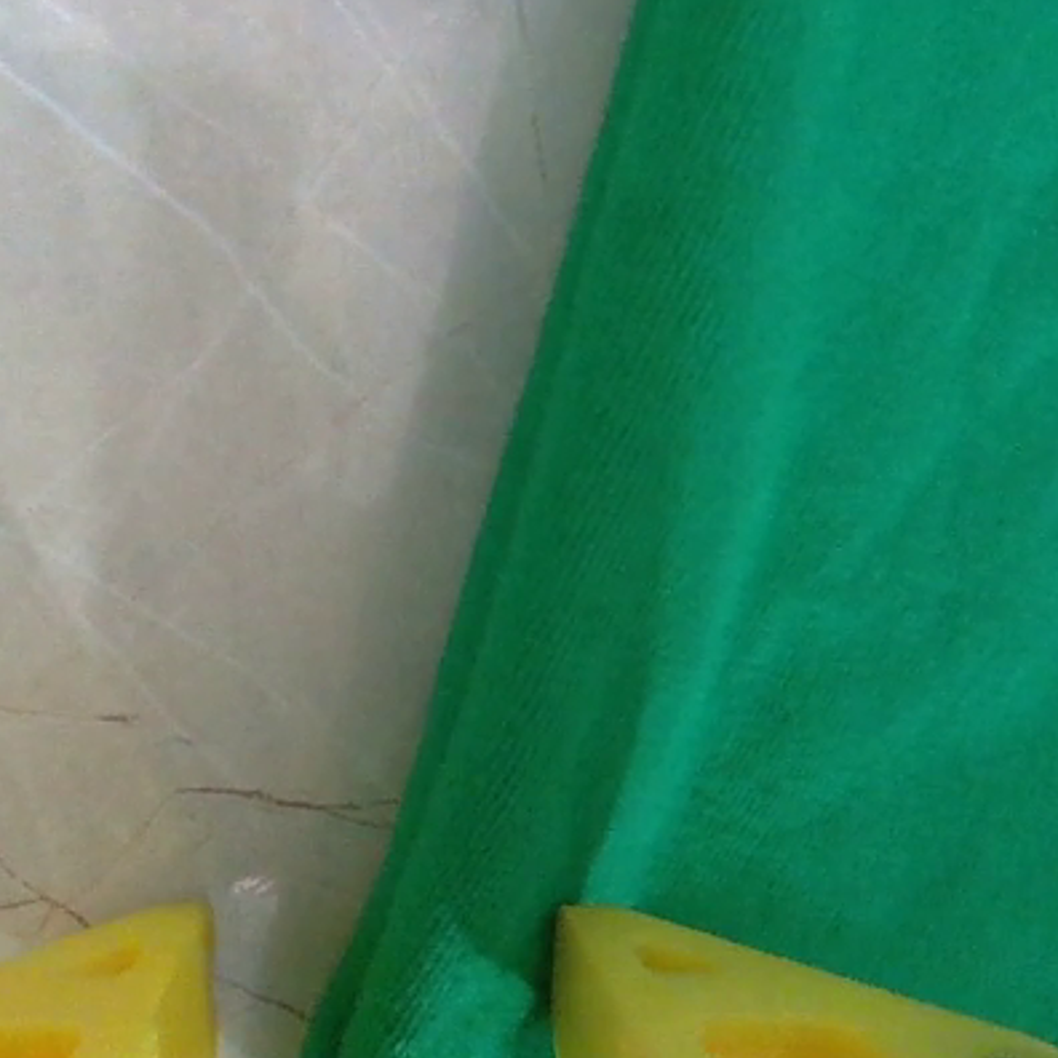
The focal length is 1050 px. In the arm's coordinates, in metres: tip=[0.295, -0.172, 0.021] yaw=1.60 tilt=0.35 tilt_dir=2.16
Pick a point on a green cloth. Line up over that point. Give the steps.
Green cloth: at (850, 655)
Going straight down, the gripper lands at: (389, 961)
Error right in the image: about 0.043 m
Error up in the image: about 0.025 m
Image right, in the arm's axes = (cos(yaw), sin(yaw)) = (cos(1.60), sin(1.60)) = (-0.029, 1.000)
Image up, in the arm's axes = (-sin(yaw), cos(yaw)) = (-1.000, -0.029)
Move = error right * image right + error up * image up = 0.043 * (-0.029, 1.000) + 0.025 * (-1.000, -0.029) = (-0.026, 0.042) m
New position = tip + move = (0.295, -0.172) + (-0.026, 0.042) = (0.269, -0.130) m
Distance to move = sqrt((-0.026)^2 + 0.042^2) = 0.049 m
Lined up already (within 0.02 m)? 0.049 >= 0.02, so no
